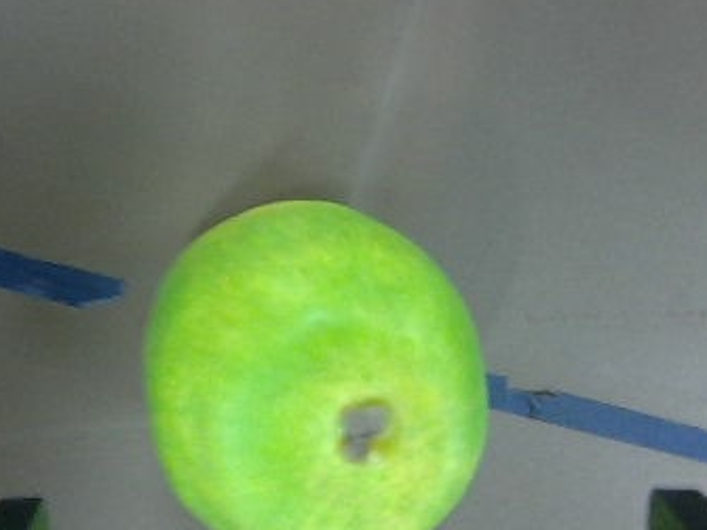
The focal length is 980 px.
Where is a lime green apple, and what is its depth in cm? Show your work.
Pixel: (317, 402)
Endpoints: (146, 382), (484, 382)
Size in the image = 484 − 146 = 338 px
Actual size ≈ 7.4 cm
Depth = focal length × actual size / size in the image = 980 × 7.4 / 338 = 21.5 cm
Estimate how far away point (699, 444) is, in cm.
28.9
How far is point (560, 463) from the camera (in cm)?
28.3
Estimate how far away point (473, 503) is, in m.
0.281
